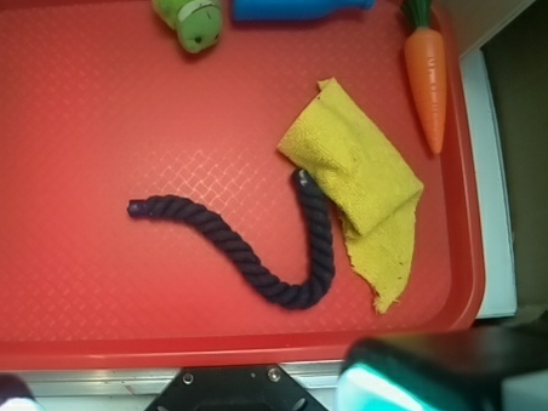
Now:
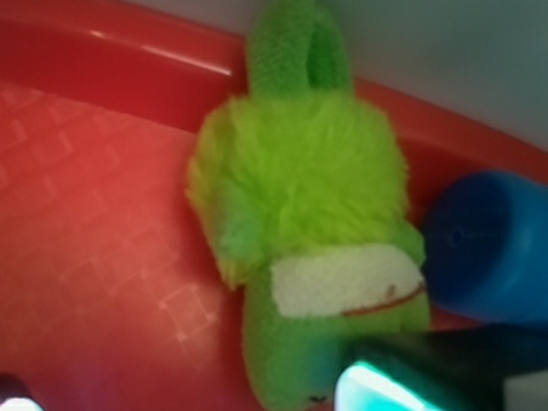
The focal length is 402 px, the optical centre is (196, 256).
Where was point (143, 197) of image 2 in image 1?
[144, 20]
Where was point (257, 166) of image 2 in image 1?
out of view
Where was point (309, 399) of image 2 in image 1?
[195, 41]
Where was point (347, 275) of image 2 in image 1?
[191, 6]
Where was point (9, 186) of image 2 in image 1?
[106, 29]
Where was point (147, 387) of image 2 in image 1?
[160, 68]
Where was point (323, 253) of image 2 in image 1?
[185, 4]
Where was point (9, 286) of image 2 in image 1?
[115, 53]
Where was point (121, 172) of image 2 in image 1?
[136, 16]
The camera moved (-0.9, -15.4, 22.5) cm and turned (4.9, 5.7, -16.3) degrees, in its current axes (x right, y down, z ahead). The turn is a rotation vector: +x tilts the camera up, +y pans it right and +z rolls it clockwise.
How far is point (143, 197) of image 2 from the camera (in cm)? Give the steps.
In image 1: (144, 20)
Lens distortion: too large to triangulate
Estimated depth ≈ 9.4 cm
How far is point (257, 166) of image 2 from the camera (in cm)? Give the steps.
In image 1: out of view, so can't triangulate
Estimated depth ≈ 6.7 cm
